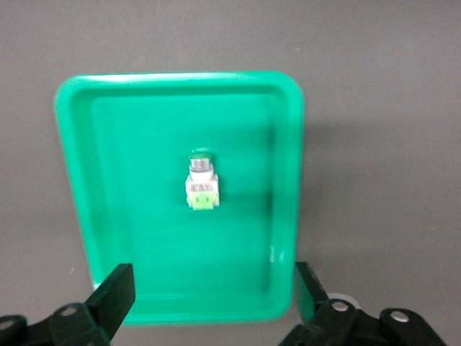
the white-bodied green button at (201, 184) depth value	32.4 cm
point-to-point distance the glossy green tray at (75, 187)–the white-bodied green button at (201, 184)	14.6 cm
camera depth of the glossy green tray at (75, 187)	32.3 cm
